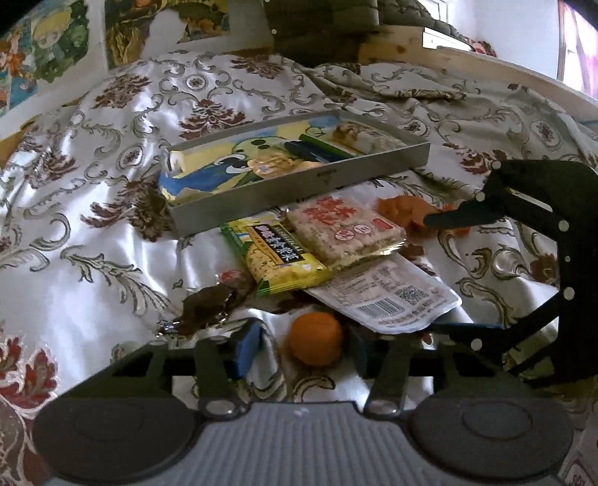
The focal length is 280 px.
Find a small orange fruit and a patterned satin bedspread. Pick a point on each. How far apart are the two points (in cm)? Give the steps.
Small orange fruit: pixel (316, 342), depth ≈ 14.4 cm
Patterned satin bedspread: pixel (93, 224), depth ≈ 25.2 cm
Gap across the image ≈ 26.3 cm
Depth gap = 25.2 − 14.4 = 10.8 cm
Distance = √(gap across the image² + depth gap²) = √(26.3² + 10.8²) = 28.4 cm
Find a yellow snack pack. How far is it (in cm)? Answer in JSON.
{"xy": [283, 257], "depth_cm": 20.7}
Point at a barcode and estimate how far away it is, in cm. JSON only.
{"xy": [381, 308], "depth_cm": 18.5}
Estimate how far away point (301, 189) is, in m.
0.293
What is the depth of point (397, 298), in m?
0.194
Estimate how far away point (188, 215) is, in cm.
24.8
